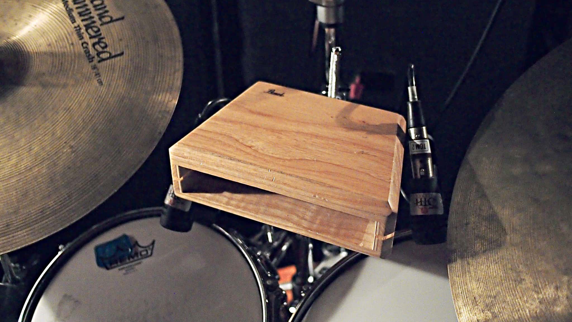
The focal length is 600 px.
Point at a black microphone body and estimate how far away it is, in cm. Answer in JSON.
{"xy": [422, 177], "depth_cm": 56.6}
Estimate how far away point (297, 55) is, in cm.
82.2
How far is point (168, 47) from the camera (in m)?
0.61
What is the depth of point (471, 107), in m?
0.81
